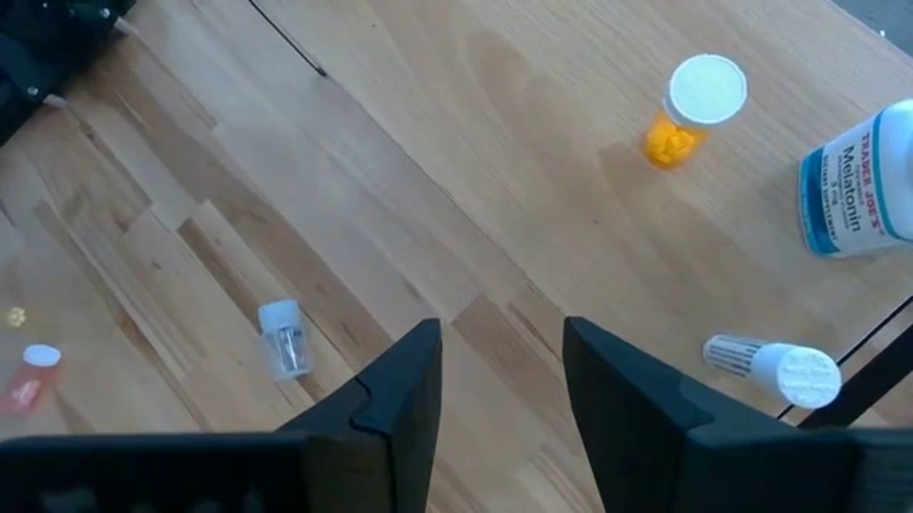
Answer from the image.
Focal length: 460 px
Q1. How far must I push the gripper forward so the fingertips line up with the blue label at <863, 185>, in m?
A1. 0.068

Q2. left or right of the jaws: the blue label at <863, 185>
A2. right

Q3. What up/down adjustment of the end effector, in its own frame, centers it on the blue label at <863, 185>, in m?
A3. up by 0.022

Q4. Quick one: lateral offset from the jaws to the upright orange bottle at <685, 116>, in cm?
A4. right by 6.9

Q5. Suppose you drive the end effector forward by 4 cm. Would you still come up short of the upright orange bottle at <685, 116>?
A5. Yes

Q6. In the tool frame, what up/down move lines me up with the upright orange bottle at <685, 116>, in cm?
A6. up by 4.5

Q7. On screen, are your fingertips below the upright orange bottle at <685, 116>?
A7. Yes

